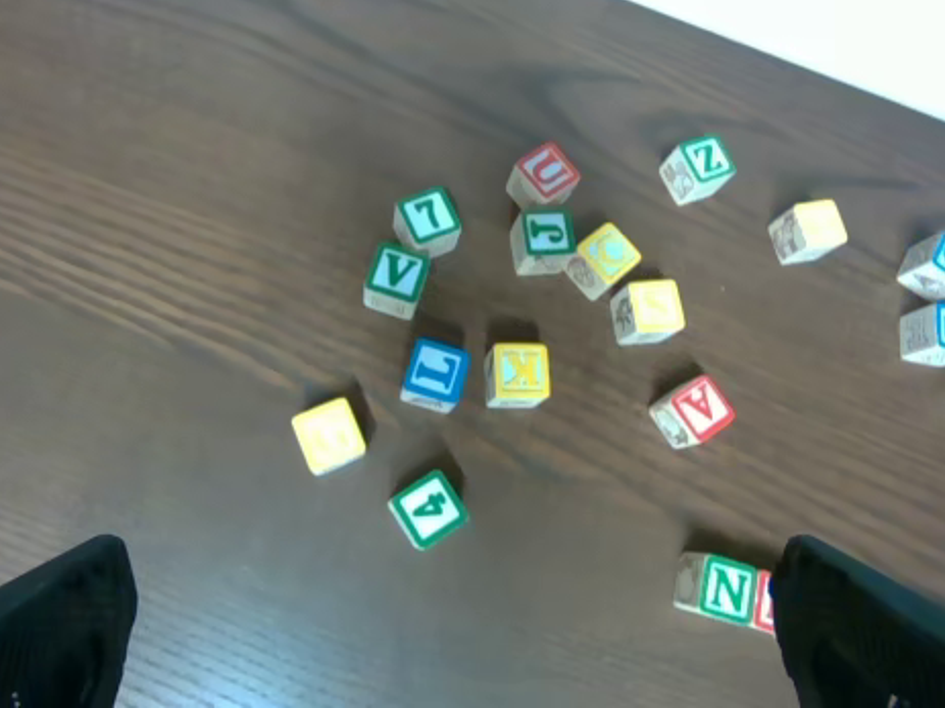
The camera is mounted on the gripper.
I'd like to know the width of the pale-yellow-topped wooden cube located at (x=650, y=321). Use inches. ~1.5in.
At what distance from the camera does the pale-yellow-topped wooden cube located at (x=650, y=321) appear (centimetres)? ~38.1cm.
